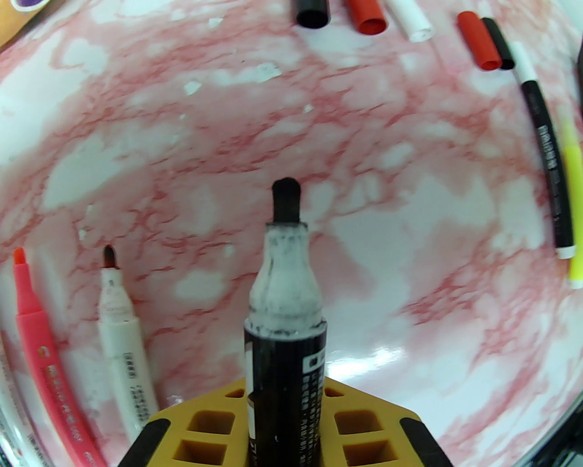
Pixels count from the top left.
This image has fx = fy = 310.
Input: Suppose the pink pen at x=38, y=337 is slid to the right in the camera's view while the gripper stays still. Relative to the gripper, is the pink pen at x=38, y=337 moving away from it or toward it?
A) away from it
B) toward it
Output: B
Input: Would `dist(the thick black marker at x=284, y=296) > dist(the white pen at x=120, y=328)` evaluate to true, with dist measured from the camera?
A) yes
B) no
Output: B
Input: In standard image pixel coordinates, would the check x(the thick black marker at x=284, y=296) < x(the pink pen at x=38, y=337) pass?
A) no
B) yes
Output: A
